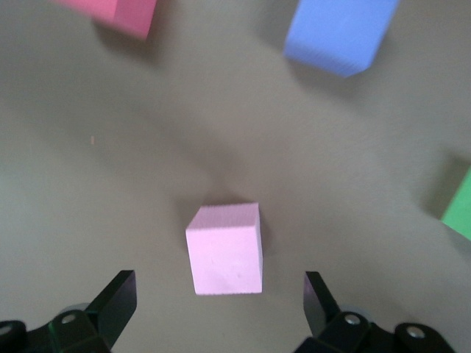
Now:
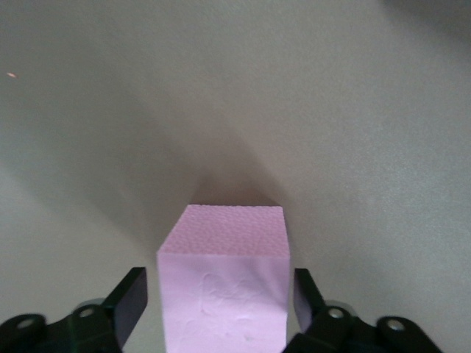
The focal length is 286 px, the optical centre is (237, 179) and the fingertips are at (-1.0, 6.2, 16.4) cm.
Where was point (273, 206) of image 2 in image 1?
[252, 202]
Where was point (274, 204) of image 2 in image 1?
[253, 201]
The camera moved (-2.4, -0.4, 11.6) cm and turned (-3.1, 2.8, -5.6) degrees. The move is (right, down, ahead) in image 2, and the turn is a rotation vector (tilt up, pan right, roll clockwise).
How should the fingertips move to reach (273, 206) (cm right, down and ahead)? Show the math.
Same point in image 1: (252, 202)
Lens distortion: small
Corrected for the turn = (252, 202) rotated by (3.1, -2.8, 5.6) degrees = (236, 187)
Disparity in x = 236 − 273 = -37 px
Pixels from centre = 236 − 237 = -1 px
Depth = (focal length × move right − pixels from centre × move ahead) ÷ disparity = (286 × (-2.4) − (-1) × 11.6) ÷ (-37) = (-686.4 − (-11.6)) ÷ (-37) = -674.8 ÷ (-37) = 18.2 cm
Right of the camera = (x − centre x) × depth ÷ focal length = (273 − 237) × 18.2 ÷ 286 = 2.3 cm
Down from the camera = (y − centre y) × depth ÷ focal length = (206 − 179) × 18.2 ÷ 286 = 1.7 cm
Offset = (right, down, depth) − fingertips = (2.3, 1.7, 18.2) − (-1.0, 6.2, 16.4) = (3.3, -4.5, 1.8) cm
Would the fingertips close on that exact spot? no
